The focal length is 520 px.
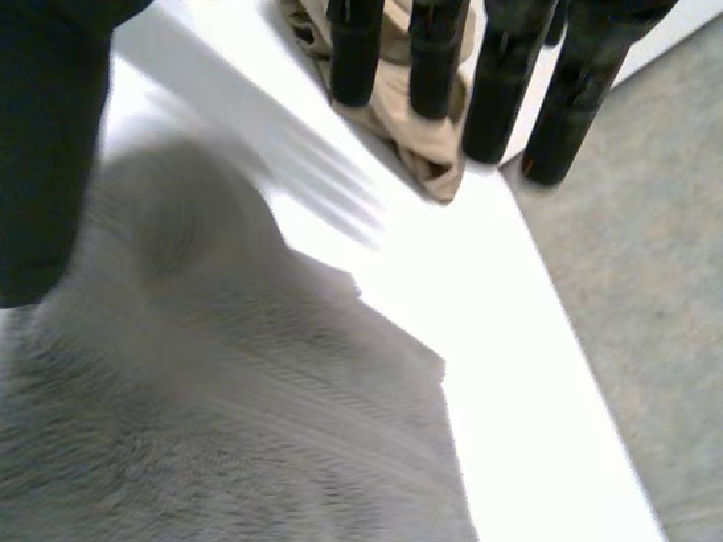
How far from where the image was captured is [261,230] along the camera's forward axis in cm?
27.1

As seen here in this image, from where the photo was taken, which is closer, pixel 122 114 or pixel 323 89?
pixel 122 114

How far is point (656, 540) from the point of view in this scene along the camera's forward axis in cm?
51.7

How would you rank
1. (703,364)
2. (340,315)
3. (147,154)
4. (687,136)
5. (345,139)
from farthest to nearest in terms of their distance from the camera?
1. (687,136)
2. (703,364)
3. (345,139)
4. (340,315)
5. (147,154)

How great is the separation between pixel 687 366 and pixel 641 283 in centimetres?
11.9

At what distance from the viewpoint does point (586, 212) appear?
0.764 m

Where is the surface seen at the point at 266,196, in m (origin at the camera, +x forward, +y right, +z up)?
(0.291, -0.054, 0.042)

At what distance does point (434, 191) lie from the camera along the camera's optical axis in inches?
19.09

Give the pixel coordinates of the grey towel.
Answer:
(226, 456)

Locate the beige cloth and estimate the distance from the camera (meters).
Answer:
(422,144), 0.431 meters

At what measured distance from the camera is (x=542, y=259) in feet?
2.553

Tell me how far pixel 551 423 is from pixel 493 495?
6.49 inches

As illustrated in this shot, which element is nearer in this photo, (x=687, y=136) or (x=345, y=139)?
(x=345, y=139)

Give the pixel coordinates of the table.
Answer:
(529,403)

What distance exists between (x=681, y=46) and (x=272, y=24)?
64.3 cm

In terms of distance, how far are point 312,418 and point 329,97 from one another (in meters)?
0.303

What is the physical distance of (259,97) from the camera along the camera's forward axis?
348 millimetres

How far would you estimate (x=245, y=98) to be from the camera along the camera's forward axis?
33.1 cm

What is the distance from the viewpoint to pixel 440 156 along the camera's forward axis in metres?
0.437

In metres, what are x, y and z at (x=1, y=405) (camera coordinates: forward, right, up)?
(0.140, -0.101, -0.038)
